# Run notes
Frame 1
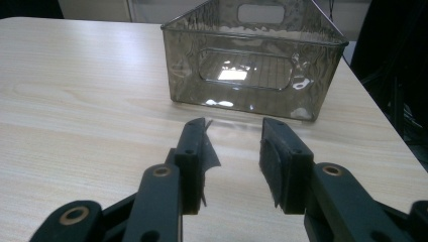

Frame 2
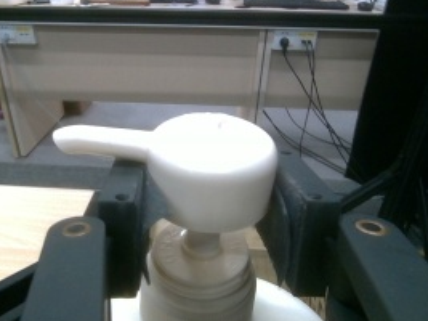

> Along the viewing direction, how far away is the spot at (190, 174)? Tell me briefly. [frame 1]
74mm, roughly.
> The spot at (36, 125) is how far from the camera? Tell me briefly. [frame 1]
Close to 196mm.
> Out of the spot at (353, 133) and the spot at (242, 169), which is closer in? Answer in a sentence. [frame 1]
The spot at (242, 169) is in front.
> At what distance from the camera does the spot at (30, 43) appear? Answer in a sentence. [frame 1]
It's 402mm away.
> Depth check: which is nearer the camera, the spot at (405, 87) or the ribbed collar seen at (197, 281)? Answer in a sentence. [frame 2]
That's the ribbed collar seen at (197, 281).
